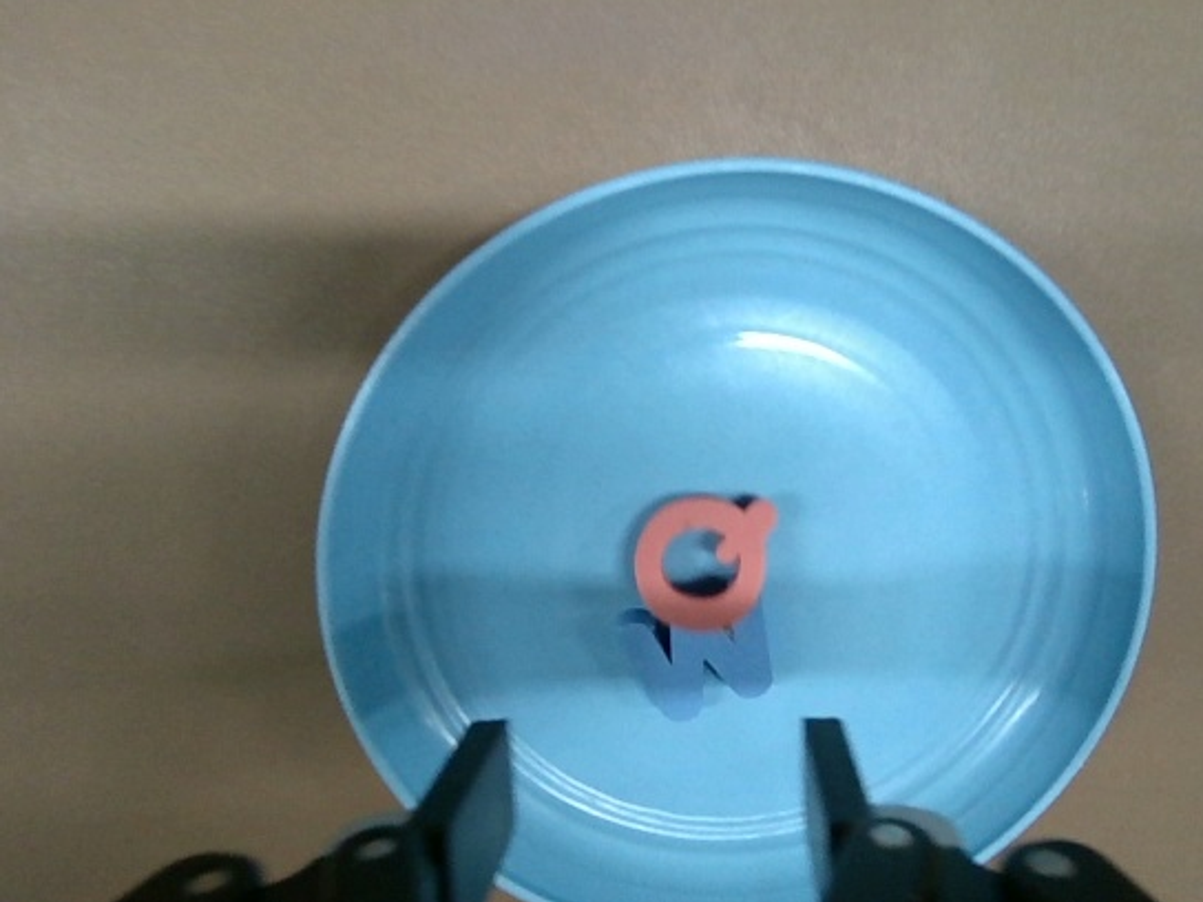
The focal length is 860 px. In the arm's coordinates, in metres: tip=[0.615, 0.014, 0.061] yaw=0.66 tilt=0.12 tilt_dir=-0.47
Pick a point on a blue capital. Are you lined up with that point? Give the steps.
Blue capital: at (704, 668)
Where the gripper would land: (656, 632)
Offset right in the picture ~ 0.012 m
Offset up in the picture ~ -0.012 m
Picture right, in the arm's axes = (cos(yaw), sin(yaw)) = (cos(0.66), sin(0.66)) = (0.790, 0.613)
Picture up, in the arm's axes = (-sin(yaw), cos(yaw)) = (-0.613, 0.790)
Move = offset right * picture right + offset up * picture up = 0.012 * (0.790, 0.613) + (-0.012) * (-0.613, 0.790) = (0.017, -0.002) m
New position = tip + move = (0.615, 0.014) + (0.017, -0.002) = (0.632, 0.012) m
Distance to move = sqrt(0.017**2 + (-0.002)**2) = 0.017 m
Lined up (within 0.02 m)? 0.017 < 0.02, so yes
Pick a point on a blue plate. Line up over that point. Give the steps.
Blue plate: at (443, 463)
Where the gripper would land: (656, 632)
Offset right in the picture ~ -0.048 m
Offset up in the picture ~ 0.045 m
Picture right, in the arm's axes = (cos(yaw), sin(yaw)) = (cos(0.66), sin(0.66)) = (0.790, 0.613)
Picture up, in the arm's axes = (-sin(yaw), cos(yaw)) = (-0.613, 0.790)
Move = offset right * picture right + offset up * picture up = -0.048 * (0.790, 0.613) + 0.045 * (-0.613, 0.790) = (-0.066, 0.006) m
New position = tip + move = (0.615, 0.014) + (-0.066, 0.006) = (0.549, 0.020) m
Distance to move = sqrt((-0.066)**2 + 0.006**2) = 0.066 m
Lined up already (within 0.02 m)? 0.066 >= 0.02, so no
